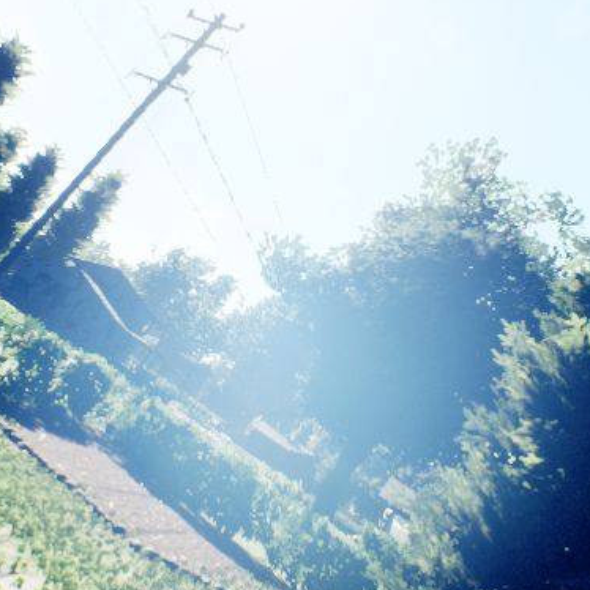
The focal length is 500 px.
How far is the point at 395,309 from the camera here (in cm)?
2681

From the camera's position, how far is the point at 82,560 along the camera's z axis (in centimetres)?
658

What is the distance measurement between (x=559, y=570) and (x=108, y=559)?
28.1 feet

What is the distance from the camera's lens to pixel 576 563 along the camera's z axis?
32.4 ft

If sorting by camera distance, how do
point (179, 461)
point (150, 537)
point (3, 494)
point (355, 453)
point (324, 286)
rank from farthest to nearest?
point (355, 453), point (324, 286), point (179, 461), point (150, 537), point (3, 494)

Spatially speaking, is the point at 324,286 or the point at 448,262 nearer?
the point at 448,262

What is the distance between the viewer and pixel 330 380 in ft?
96.3

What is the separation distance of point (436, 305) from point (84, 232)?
66.1m

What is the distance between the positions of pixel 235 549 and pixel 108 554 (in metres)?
6.47

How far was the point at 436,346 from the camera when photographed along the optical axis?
95.6ft

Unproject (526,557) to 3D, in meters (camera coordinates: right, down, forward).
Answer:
(4.25, 4.82, 9.84)

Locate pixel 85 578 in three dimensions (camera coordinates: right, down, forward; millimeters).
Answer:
(-2598, 3477, 6337)

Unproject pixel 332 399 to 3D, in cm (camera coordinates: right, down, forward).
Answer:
(208, 595, 2970)

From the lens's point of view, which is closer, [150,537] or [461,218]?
[150,537]

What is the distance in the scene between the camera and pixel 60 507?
305 inches

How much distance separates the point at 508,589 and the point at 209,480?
8300 millimetres

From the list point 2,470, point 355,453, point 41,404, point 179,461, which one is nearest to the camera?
point 2,470

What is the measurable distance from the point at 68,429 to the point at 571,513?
11.7m

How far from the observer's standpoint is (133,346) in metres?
69.1

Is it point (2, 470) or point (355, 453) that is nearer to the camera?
point (2, 470)

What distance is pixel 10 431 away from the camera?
31.3 ft

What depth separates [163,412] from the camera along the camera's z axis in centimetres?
1511

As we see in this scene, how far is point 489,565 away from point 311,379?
60.6 feet
